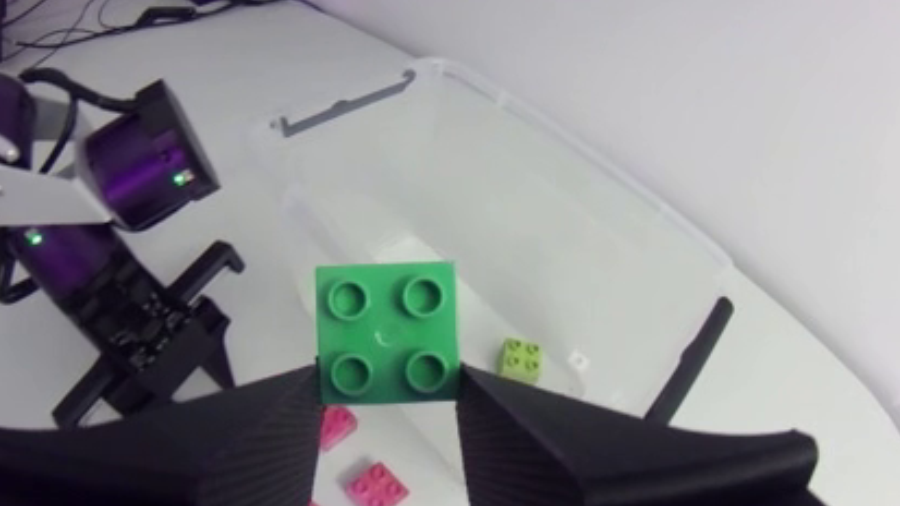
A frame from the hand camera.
Prompt: will need to grip the bright green brick seen at <388, 334>, how wide is it
In centimetres, please. Digits only.
Response: 2.9

Prompt: Distance of the bright green brick seen at <388, 334> from the lens (centimetres)? Digits only.
Response: 10.0

